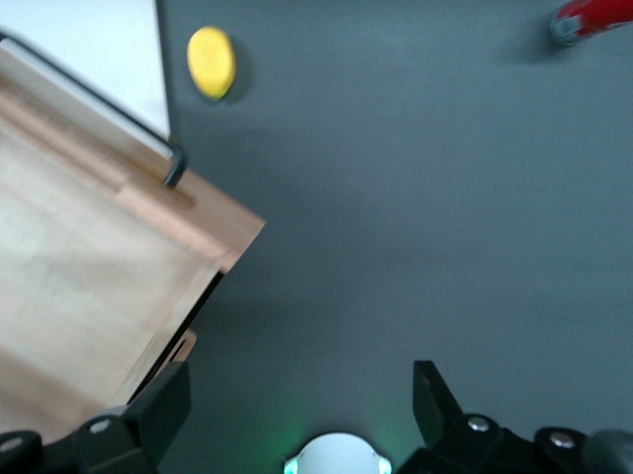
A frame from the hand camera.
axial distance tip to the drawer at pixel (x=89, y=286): 15.6cm
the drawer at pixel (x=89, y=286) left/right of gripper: Left
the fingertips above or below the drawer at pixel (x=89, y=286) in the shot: Below
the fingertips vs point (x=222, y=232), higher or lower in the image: Lower
